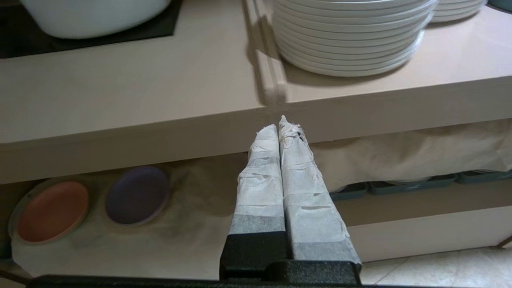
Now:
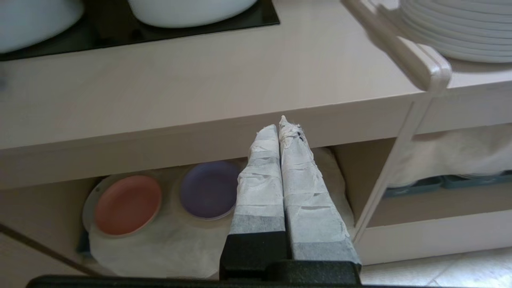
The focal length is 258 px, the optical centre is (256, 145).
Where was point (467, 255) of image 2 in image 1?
[410, 259]
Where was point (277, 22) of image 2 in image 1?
[171, 33]
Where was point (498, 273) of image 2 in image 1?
[438, 277]
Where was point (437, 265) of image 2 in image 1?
[380, 269]
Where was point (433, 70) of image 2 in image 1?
[267, 86]
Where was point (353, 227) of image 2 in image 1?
hidden
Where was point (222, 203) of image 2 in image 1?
[145, 209]
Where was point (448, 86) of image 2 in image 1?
[287, 101]
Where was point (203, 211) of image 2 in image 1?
[125, 218]
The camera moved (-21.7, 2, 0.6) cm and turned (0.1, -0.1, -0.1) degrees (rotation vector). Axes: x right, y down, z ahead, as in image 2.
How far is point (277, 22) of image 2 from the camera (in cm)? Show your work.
Match in image 1: (171, 33)
Lens distortion: small
Without the rotation = (171, 33) rotated by (-0.1, 0.1, 0.1) degrees = (172, 33)
Shift in x = 172 - 277 = -105 px
Pixels from centre = 172 - 256 = -84 px
Depth = (focal length * move right - pixels from centre * move ahead) / shift = (258 * (-21.7) - (-84) * 0.6) / (-105) = (-5598.6 - (-50.4)) / (-105) = -5548.2 / (-105) = 52.8 cm
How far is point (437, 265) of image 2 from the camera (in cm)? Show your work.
Match in image 1: (380, 269)
Lens distortion: small
Without the rotation = (380, 269) rotated by (-0.1, 0.1, 0.1) degrees = (380, 270)
Shift in x = 380 - 437 = -57 px
Pixels from centre = 380 - 256 = 124 px
Depth = (focal length * move right - pixels from centre * move ahead) / shift = (258 * (-21.7) - 124 * 0.6) / (-57) = (-5598.6 - 74.4) / (-57) = -5673 / (-57) = 99.5 cm
